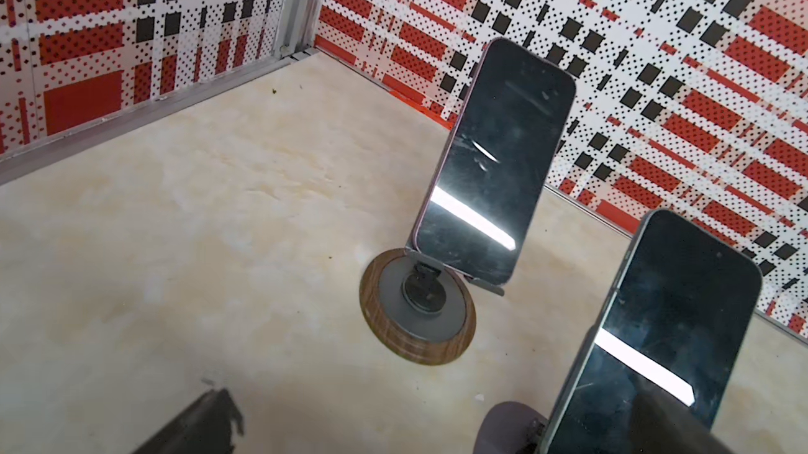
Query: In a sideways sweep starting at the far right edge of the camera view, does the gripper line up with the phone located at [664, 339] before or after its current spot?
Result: before
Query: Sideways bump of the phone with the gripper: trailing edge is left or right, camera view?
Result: left
